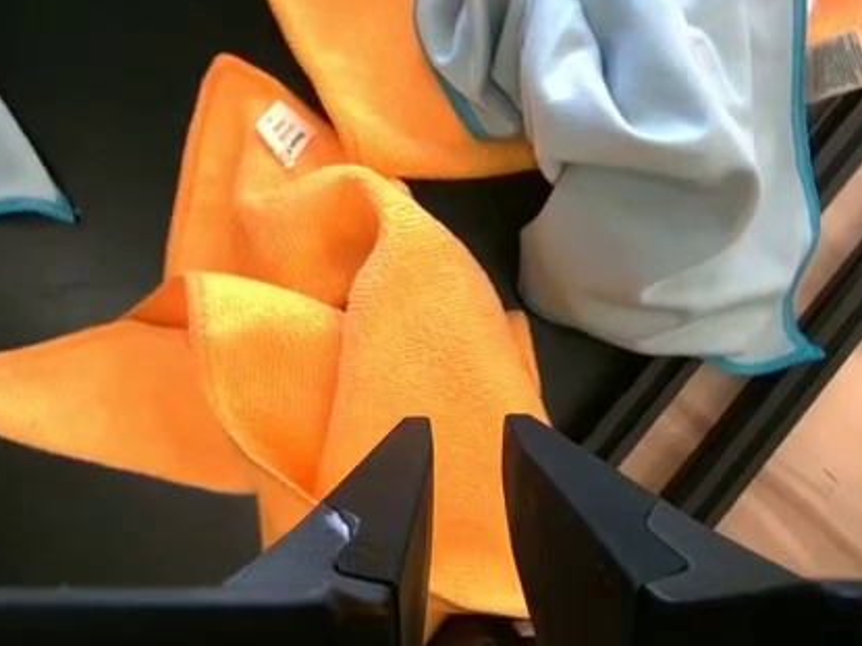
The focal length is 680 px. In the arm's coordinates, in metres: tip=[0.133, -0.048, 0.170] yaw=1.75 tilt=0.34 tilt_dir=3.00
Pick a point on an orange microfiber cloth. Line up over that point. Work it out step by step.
Orange microfiber cloth: pixel (322, 327)
Where the gripper would land: (410, 378)
Error right in the image ≈ -0.030 m
Error up in the image ≈ 0.018 m
Image right, in the arm's axes = (cos(yaw), sin(yaw)) = (cos(1.75), sin(1.75)) = (-0.178, 0.984)
Image up, in the arm's axes = (-sin(yaw), cos(yaw)) = (-0.984, -0.178)
Move = error right × image right + error up × image up = -0.030 × (-0.178, 0.984) + 0.018 × (-0.984, -0.178) = (-0.012, -0.033) m
Goal = tip + move = (0.133, -0.048) + (-0.012, -0.033) = (0.121, -0.081) m
Length of the move = √((-0.012)² + (-0.033)²) = 0.035 m
Lined up already (within 0.02 m)? 0.035 ≥ 0.02, so no
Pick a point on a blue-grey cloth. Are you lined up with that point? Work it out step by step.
Blue-grey cloth: pixel (632, 63)
Where the gripper would land: (410, 378)
Error right in the image ≈ 0.068 m
Error up in the image ≈ 0.102 m
Image right, in the arm's axes = (cos(yaw), sin(yaw)) = (cos(1.75), sin(1.75)) = (-0.178, 0.984)
Image up, in the arm's axes = (-sin(yaw), cos(yaw)) = (-0.984, -0.178)
Move = error right × image right + error up × image up = 0.068 × (-0.178, 0.984) + 0.102 × (-0.984, -0.178) = (-0.112, 0.049) m
Goal = tip + move = (0.133, -0.048) + (-0.112, 0.049) = (0.021, 0.001) m
Length of the move = √((-0.112)² + 0.049²) = 0.122 m
Lined up (within 0.02 m)? 0.122 ≥ 0.02, so no
